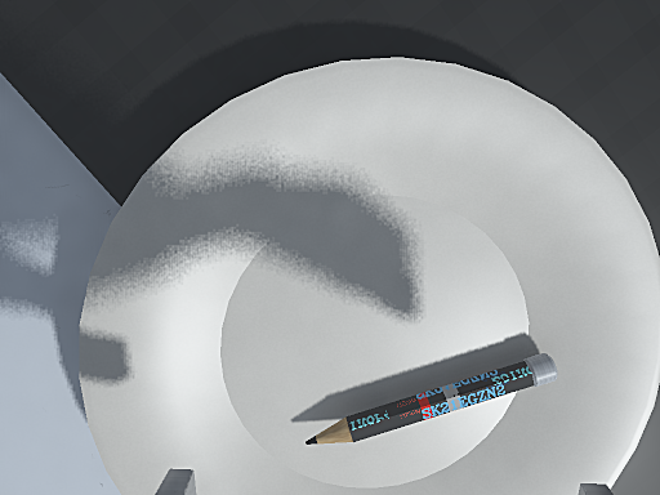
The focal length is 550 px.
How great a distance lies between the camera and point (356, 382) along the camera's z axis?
0.20 metres

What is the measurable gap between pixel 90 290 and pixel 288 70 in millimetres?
91

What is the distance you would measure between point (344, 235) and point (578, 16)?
105 mm

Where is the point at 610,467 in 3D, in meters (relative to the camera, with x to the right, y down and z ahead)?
(0.100, 0.079, 0.197)

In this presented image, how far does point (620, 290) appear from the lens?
0.19 metres

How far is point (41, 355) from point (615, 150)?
21.1 cm

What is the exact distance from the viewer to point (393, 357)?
196 millimetres

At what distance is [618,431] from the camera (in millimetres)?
196

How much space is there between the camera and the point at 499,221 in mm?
186

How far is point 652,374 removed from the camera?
0.623 feet

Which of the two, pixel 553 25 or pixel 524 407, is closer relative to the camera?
pixel 553 25

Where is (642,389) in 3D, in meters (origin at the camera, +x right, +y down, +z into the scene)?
(0.109, 0.050, 0.192)

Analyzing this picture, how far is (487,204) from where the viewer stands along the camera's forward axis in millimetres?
184

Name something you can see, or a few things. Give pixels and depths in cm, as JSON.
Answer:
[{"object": "pencil", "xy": [440, 401], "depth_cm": 18.7}, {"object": "plate", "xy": [373, 293], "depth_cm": 19.0}]

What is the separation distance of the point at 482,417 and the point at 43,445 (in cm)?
16.0

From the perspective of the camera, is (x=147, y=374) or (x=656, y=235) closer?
(x=147, y=374)

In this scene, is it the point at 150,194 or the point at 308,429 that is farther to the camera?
the point at 308,429

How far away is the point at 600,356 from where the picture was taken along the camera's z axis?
0.19 m
